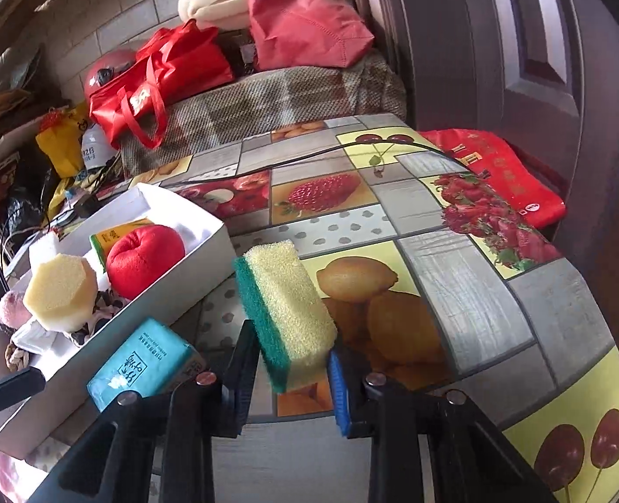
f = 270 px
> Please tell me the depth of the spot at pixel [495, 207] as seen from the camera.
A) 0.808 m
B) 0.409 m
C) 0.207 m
C
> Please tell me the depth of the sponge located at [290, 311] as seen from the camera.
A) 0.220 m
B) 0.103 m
B
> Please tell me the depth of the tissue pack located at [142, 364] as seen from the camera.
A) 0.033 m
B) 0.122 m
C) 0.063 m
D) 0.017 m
B
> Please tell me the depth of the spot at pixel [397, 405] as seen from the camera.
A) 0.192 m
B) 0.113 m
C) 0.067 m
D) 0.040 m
C
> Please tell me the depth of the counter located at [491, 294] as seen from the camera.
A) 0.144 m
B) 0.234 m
A
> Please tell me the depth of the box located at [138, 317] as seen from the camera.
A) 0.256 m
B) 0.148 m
B
